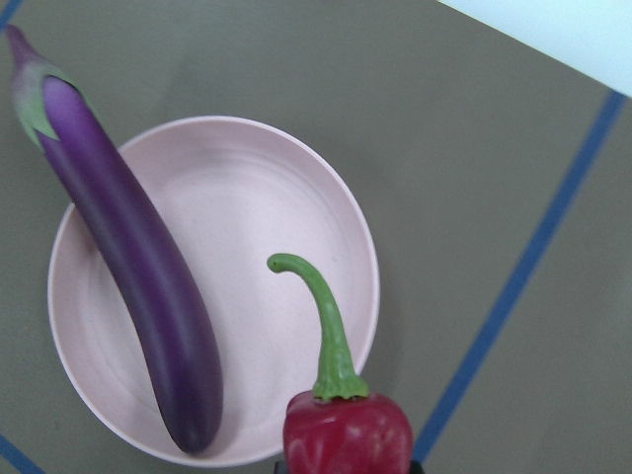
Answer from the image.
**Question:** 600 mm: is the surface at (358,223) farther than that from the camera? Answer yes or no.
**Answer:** no

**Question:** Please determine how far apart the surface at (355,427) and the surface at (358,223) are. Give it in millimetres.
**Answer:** around 167 mm

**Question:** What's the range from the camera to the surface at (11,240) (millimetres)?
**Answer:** around 310 mm

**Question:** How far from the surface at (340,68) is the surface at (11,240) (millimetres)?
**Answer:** around 249 mm

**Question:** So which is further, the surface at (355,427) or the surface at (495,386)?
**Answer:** the surface at (495,386)

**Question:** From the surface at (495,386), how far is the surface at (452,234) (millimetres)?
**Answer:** around 92 mm

